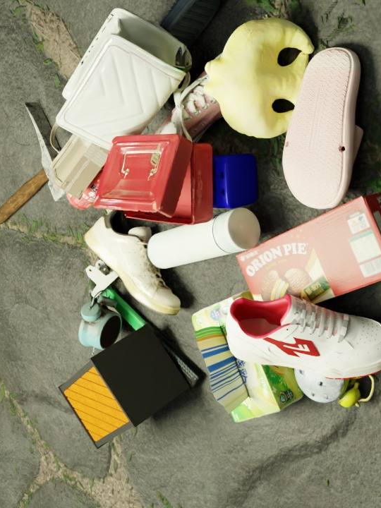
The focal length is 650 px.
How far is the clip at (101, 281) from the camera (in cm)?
127.5
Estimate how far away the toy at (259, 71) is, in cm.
92.5
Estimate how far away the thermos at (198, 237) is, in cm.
106.0
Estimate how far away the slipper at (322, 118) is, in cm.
89.6
